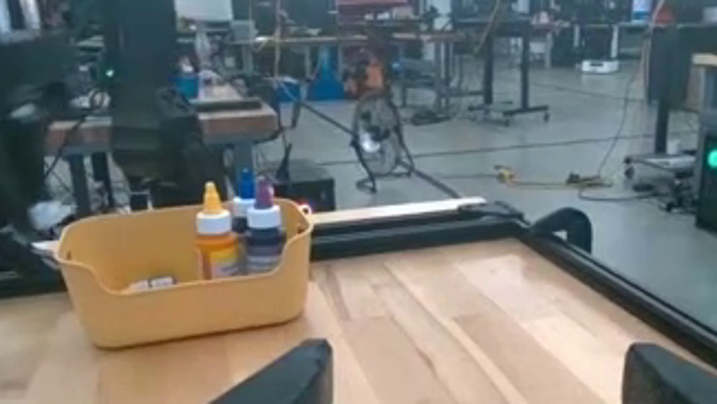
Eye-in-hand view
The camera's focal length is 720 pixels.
Relative to the camera, the spot at pixel (378, 182) sits at a depth of 4093mm.
The spot at pixel (137, 111) lies at a distance from the spot at pixel (378, 182) of about 3413mm.
From the camera, the spot at pixel (689, 202) is more distant than the spot at pixel (654, 307) by 3298mm.
By my estimate, the spot at pixel (638, 283) is 623mm from the camera.
